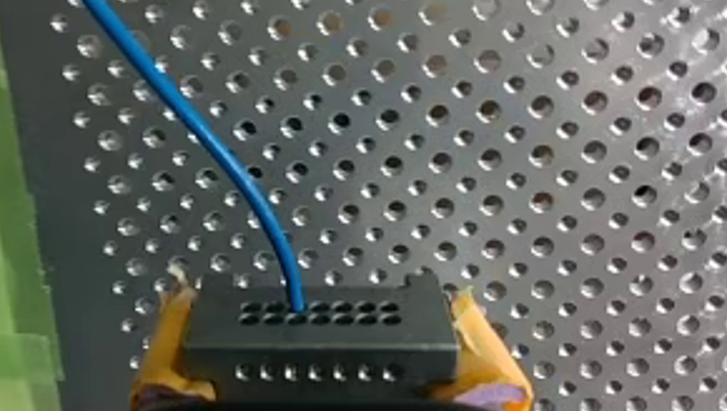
Range to the spot at (515,98)? I need it in cm. 31 centimeters
Distance from camera: which is greater, the spot at (545,11) or the connector at (322,337)? the spot at (545,11)
For this image, is the spot at (527,327) less than 83 centimeters away from the camera? Reply YES or NO. YES
Estimate how far the spot at (592,342) lies from the spot at (545,11) in the physical scene. I need it in cm. 15 centimeters
